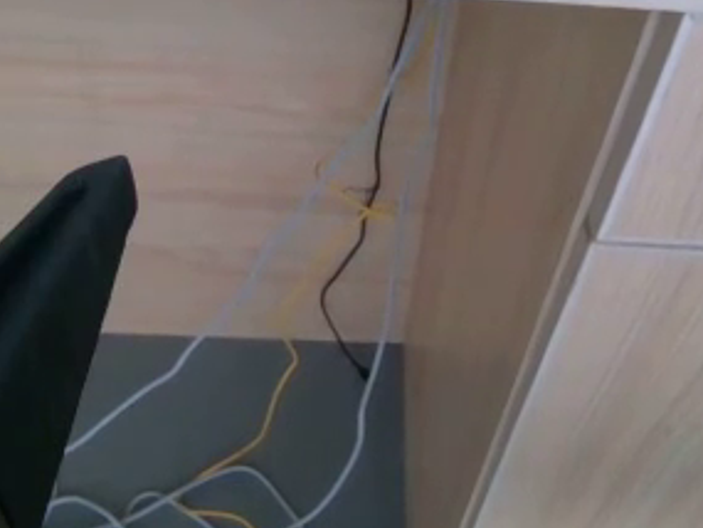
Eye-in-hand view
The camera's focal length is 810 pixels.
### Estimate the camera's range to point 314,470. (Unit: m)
I'd estimate 1.136 m.

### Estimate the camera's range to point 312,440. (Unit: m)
I'd estimate 1.159 m.

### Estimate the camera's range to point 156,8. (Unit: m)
I'd estimate 0.824 m.

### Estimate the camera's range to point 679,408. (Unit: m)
I'd estimate 0.515 m.

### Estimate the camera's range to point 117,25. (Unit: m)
I'd estimate 0.842 m.

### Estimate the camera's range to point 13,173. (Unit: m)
I'd estimate 1.016 m.

